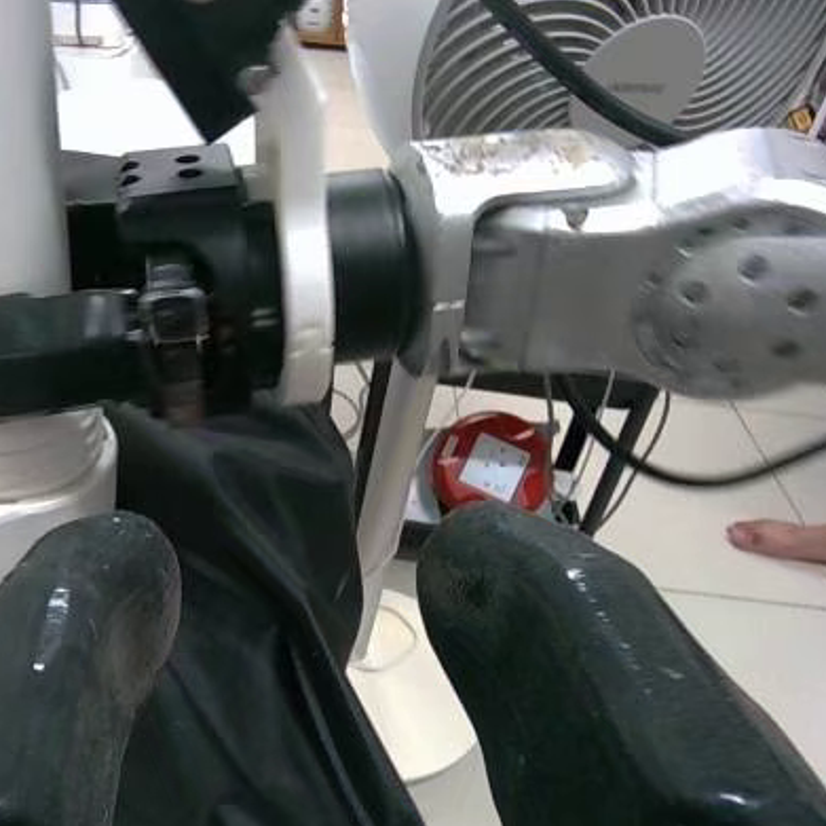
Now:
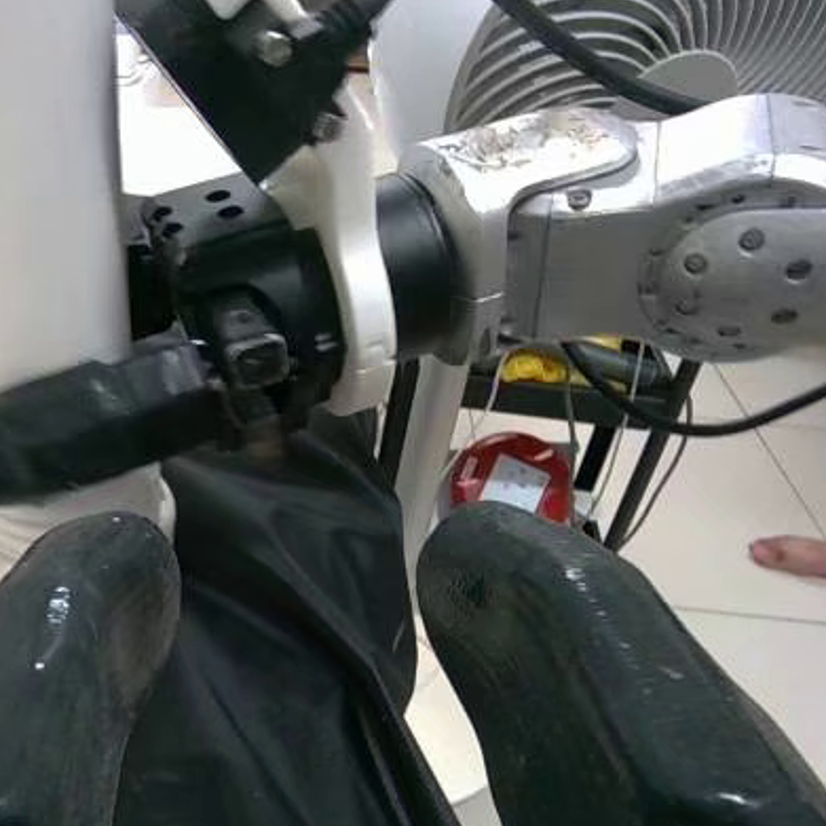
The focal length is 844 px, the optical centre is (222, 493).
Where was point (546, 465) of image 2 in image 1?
[526, 445]
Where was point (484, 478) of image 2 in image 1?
[465, 457]
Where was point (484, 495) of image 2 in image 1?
[465, 475]
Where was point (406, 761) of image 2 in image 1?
[337, 695]
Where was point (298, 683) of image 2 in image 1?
[232, 619]
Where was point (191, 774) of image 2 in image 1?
hidden
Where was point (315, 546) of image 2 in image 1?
[258, 489]
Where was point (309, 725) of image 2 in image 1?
[240, 659]
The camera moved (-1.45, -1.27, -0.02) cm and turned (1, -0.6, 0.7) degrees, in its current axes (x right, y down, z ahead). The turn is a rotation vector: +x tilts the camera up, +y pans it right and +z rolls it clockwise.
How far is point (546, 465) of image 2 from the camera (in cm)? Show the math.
In image 1: (526, 445)
Lens distortion: small
Corrected for the turn = (526, 445) rotated by (-1, 0.6, -0.7) degrees = (535, 456)
Disparity in x = 535 - 546 = -11 px
Pixels from centre = 535 - 222 = 313 px
Depth = (focal length * move right - pixels from centre * move ahead) / disparity = (844 * (-1.45) - 313 * (-0.02)) / (-11) = (-1223.8 - (-6.26)) / (-11) = -1217.54 / (-11) = 110.7 cm
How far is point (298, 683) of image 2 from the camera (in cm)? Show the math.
In image 1: (232, 619)
Lens distortion: small
Corrected for the turn = (232, 619) rotated by (-1, 0.6, -0.7) degrees = (243, 634)
Disparity in x = 243 - 298 = -55 px
Pixels from centre = 243 - 222 = 21 px
Depth = (focal length * move right - pixels from centre * move ahead) / disparity = (844 * (-1.45) - 21 * (-0.02)) / (-55) = (-1223.8 - (-0.42)) / (-55) = -1223.38 / (-55) = 22.2 cm
